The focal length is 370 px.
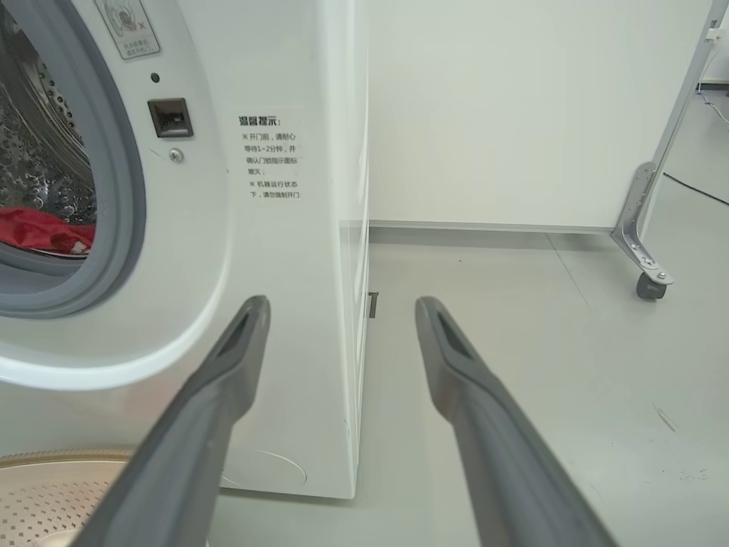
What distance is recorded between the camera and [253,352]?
0.089 meters

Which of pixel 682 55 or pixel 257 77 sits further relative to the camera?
pixel 682 55

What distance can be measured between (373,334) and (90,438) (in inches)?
18.65

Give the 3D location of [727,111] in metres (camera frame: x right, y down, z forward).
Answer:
(1.825, -0.814, 2.018)

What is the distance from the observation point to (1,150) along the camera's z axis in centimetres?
48.6

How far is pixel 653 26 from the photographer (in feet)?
2.186

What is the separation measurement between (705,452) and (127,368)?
75.6 cm

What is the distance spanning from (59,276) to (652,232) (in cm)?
126.5

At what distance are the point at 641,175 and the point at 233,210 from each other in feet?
2.934

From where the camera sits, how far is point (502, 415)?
78 mm

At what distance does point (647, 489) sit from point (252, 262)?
1.925 ft

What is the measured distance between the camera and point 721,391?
622 millimetres

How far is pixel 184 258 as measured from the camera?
26.3cm

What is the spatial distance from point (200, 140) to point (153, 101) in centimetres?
3.1

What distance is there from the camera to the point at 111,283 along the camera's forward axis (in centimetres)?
27.5

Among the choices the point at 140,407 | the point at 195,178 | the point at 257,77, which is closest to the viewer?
the point at 257,77

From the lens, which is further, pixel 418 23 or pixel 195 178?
pixel 418 23

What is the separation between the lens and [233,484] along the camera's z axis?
0.441 m

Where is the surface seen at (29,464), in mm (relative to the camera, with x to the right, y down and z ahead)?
(-366, 208, 349)

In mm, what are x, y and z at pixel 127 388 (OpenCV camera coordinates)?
(-226, 109, 326)

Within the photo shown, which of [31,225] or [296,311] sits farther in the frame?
[31,225]

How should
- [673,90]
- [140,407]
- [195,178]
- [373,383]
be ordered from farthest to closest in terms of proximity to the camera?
[673,90]
[373,383]
[140,407]
[195,178]

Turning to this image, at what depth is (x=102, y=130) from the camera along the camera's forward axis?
0.210 metres
